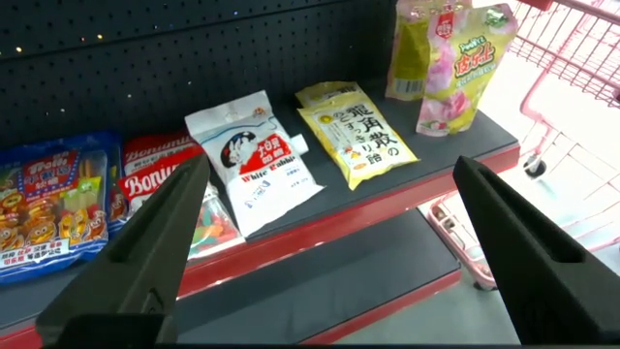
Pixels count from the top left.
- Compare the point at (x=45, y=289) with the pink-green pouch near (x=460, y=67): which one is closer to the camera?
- Pretty sure it's the point at (x=45, y=289).
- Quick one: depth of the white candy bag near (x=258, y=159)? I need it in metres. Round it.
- About 0.47 metres.
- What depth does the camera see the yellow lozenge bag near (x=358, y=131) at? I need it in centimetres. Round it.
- Close to 54 centimetres.
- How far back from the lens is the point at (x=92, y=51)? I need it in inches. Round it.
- I'd say 18 inches.
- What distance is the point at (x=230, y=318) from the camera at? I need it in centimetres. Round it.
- Close to 73 centimetres.
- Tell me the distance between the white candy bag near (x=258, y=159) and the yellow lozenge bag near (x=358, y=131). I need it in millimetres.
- I get 178 millimetres.
